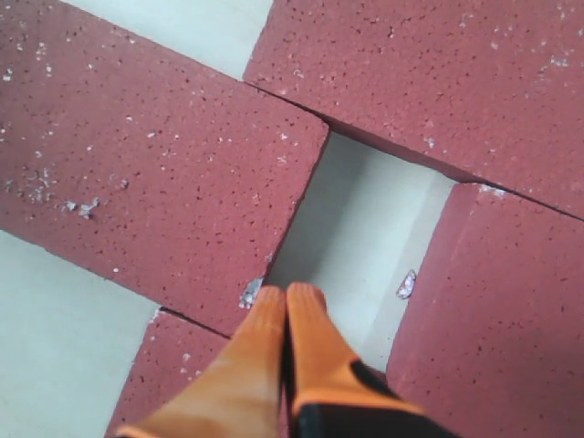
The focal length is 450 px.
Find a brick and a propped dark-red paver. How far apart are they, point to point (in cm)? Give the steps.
Brick: at (489, 342), depth ≈ 21.9 cm
Propped dark-red paver: at (197, 163), depth ≈ 22.7 cm
Gap across the image ≈ 16.7 cm
Depth gap = 22.7 − 21.9 = 0.8 cm
Straight-line distance = √(gap across the image² + depth gap²) = √(16.7² + 0.8²) = 16.7 cm
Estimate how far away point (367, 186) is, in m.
0.267
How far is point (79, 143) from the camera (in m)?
0.231
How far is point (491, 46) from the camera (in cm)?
21.6
